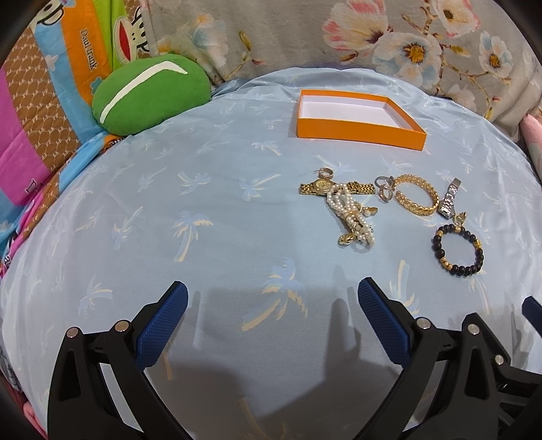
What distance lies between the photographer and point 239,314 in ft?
0.409

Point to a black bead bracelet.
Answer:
(458,246)

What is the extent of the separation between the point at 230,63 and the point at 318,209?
0.578 meters

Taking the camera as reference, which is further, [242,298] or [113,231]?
[113,231]

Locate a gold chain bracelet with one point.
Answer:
[416, 198]

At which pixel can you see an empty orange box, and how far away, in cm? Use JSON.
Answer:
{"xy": [358, 114], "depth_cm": 35.2}

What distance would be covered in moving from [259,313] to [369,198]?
0.148m

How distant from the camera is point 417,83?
1.308 ft

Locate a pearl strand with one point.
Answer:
(349, 216)

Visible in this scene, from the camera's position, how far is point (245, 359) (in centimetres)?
10.4

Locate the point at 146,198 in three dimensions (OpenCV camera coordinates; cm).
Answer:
(-15.2, -2.6, 22.0)

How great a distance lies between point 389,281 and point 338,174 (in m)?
0.132

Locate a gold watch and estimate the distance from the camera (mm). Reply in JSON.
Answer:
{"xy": [320, 187], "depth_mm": 196}

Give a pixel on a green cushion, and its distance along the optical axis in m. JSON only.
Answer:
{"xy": [148, 92], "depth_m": 0.396}

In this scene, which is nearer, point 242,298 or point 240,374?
point 240,374

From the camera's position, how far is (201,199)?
0.208 m

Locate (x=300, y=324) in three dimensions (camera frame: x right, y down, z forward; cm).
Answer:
(1.8, 6.5, 11.7)

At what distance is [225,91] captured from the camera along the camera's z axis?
552 millimetres

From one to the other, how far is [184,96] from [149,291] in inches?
20.22

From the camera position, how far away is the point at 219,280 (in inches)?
5.63

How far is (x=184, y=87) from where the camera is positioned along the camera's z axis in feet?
1.471

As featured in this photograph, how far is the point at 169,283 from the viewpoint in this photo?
0.143 metres

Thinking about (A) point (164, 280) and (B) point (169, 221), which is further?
(B) point (169, 221)
